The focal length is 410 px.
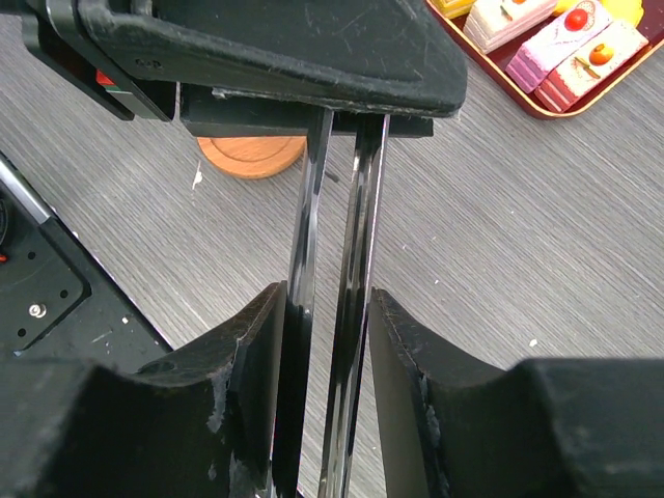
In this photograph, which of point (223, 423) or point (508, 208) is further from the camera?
point (508, 208)

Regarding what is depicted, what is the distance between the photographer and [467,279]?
0.968ft

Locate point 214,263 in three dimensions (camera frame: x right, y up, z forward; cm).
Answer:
(-8.9, -1.1, 30.3)

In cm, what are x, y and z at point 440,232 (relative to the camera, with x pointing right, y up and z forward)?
(7.9, 1.2, 30.1)

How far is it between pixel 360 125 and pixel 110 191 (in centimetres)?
26.6

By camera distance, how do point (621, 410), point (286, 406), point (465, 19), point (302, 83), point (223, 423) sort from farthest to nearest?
point (465, 19)
point (286, 406)
point (302, 83)
point (223, 423)
point (621, 410)

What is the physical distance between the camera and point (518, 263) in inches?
11.64

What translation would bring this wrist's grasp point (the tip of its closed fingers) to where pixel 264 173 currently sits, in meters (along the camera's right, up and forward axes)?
(-0.048, 0.073, 0.148)

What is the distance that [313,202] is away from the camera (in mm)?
121

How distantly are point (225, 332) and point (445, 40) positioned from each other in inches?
3.50

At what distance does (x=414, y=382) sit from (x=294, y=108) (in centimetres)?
9.0

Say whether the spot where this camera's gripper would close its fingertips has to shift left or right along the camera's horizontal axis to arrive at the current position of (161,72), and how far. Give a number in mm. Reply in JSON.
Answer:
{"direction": "left", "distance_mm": 35}

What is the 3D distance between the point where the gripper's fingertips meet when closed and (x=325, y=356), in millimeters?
152

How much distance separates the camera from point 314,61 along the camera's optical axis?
0.092 metres

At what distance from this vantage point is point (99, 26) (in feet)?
0.239

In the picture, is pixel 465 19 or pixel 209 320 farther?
pixel 465 19

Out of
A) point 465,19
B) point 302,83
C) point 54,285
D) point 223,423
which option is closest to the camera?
point 223,423

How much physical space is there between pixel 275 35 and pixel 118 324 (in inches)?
10.77

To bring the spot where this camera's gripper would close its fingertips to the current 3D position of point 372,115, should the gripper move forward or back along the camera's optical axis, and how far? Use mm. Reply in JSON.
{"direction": "back", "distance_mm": 30}

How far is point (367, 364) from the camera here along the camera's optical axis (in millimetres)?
288

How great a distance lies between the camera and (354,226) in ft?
0.387

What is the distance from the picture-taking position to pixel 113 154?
320mm

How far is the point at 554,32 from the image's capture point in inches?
11.10

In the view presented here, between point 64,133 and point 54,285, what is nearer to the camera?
point 54,285

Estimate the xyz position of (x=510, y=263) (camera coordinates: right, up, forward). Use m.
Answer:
(0.130, -0.011, 0.296)

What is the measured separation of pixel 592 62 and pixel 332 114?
0.247 metres
